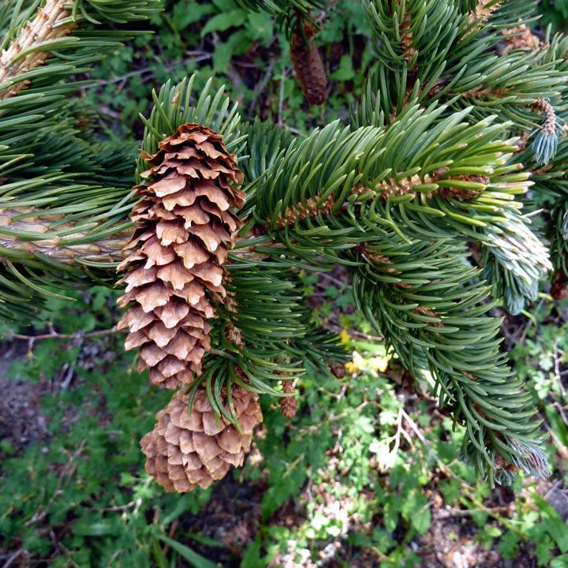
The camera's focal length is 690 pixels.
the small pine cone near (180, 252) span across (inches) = 1.2
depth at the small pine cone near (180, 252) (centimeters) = 20.9
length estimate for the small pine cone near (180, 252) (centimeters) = 8.0
